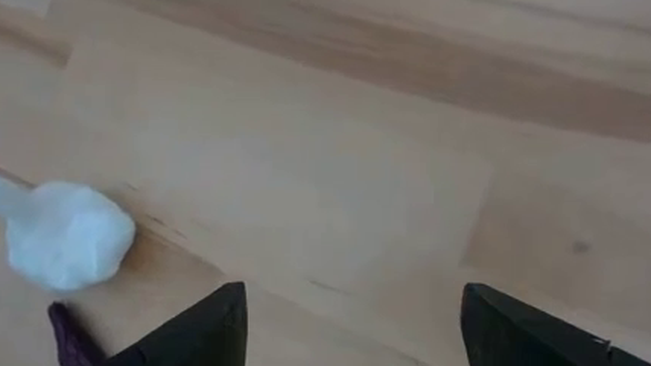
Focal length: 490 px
Question: Could you check if the surface at (374, 316) is closer to the camera than 100 millimeters? Write 1 for yes and 0 for no.
Answer: 0

Question: What's the depth to the garlic bulb near (58, 234) (mm)?
Answer: 226 millimeters.

Question: What's the depth to the surface at (542, 269) (mm)?
Answer: 208 millimeters.

Question: At what distance from the camera does the surface at (476, 123) appear (mm)?
Answer: 222 millimeters.

Question: Distance, the surface at (542, 269) to the garlic bulb near (58, 234) (mm)?
Answer: 216 millimeters.

Question: Find the real distance, not the image one, between the surface at (648, 116) and the surface at (119, 242). In mm, please.
Answer: 242 millimeters.

